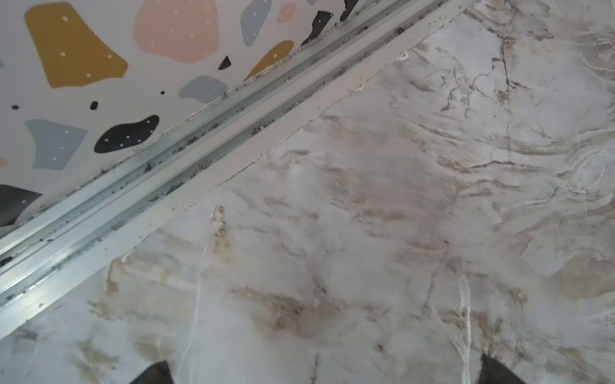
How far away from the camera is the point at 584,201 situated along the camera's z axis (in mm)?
238

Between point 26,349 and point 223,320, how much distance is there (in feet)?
0.348

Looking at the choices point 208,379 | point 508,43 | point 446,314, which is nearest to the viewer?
point 208,379

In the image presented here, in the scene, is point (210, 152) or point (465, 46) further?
point (465, 46)

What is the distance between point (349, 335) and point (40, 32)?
0.225 m

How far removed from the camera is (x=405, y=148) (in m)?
0.239

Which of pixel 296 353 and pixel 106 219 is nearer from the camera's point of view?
pixel 296 353

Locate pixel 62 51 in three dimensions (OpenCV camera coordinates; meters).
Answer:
(-0.129, -0.069, 0.173)

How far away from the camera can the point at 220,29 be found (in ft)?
0.746

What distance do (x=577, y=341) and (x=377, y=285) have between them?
0.147 m

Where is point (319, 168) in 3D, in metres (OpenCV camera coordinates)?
(0.009, -0.015, 0.228)

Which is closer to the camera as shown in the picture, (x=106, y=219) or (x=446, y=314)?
(x=446, y=314)

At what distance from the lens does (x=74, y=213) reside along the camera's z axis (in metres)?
0.241

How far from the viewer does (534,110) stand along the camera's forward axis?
0.863ft

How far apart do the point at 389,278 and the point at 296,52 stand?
0.217m

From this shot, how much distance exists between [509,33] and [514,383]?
0.319m

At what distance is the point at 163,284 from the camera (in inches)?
7.62

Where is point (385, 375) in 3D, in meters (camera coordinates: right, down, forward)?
(0.049, 0.107, 0.185)

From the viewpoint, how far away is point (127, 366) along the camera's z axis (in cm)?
17.8

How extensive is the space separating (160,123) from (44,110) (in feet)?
0.245

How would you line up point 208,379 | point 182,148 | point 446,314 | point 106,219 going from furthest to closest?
point 182,148, point 106,219, point 446,314, point 208,379

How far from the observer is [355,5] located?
31.4 centimetres

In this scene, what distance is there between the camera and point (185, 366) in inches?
7.07
